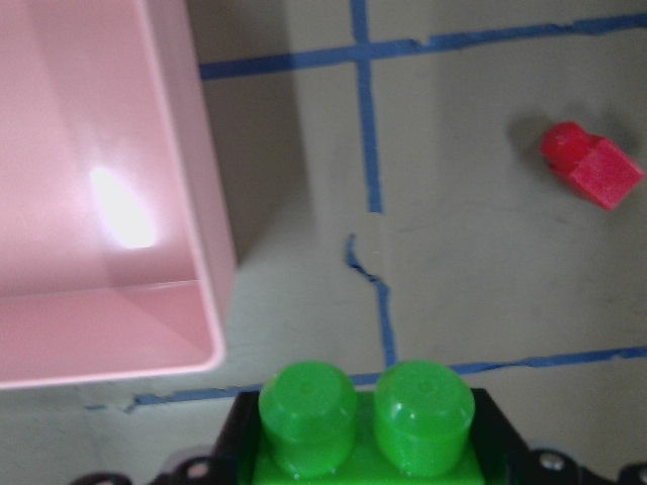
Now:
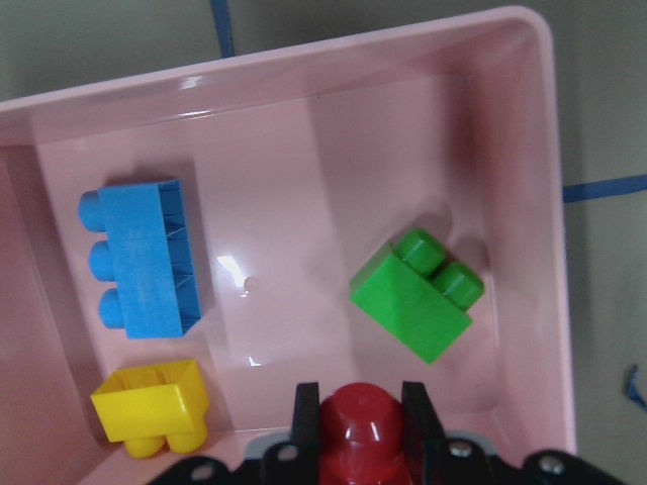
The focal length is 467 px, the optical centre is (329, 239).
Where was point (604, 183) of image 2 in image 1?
[309, 53]
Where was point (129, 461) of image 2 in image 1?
out of view
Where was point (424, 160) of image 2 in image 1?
[134, 21]
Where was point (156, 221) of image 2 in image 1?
out of view
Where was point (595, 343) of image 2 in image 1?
[316, 212]
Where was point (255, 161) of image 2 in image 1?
out of view
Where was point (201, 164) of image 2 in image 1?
out of view
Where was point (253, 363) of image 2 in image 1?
out of view
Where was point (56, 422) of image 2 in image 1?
out of view
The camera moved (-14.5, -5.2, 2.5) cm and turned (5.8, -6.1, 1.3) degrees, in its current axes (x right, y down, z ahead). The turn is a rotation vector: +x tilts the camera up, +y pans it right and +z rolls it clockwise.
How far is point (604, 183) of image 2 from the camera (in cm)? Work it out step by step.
Same point in image 1: (309, 53)
Lens distortion: small
With the camera's turn undone = (309, 53) rotated by (-5.8, 6.1, -1.3) degrees = (355, 106)
Shift in x = 355 - 604 = -249 px
Pixels from centre = 355 - 329 = 26 px
Depth = (focal length × move right - pixels from centre × move ahead) / shift = (467 × (-14.5) - 26 × 2.5) / (-249) = (-6771.5 - 65) / (-249) = -6836.5 / (-249) = 27.5 cm
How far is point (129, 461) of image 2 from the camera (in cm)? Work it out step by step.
Same point in image 1: out of view, so can't triangulate
Depth by eye ≈ 32.0 cm
